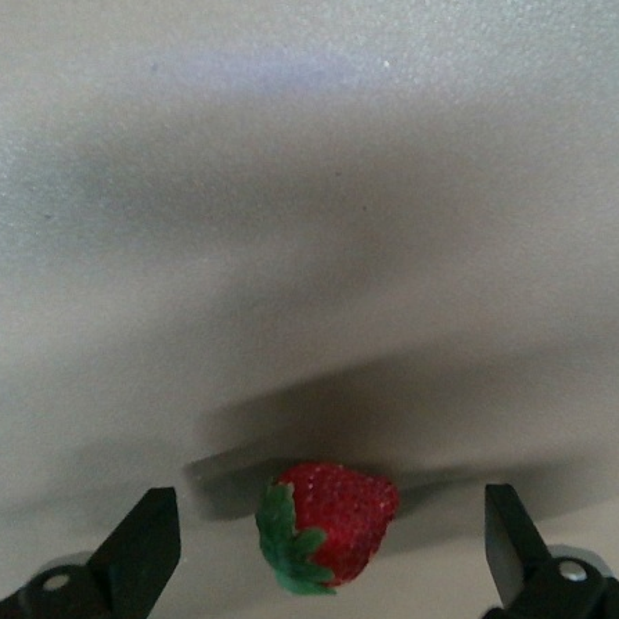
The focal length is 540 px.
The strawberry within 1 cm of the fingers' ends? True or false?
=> False
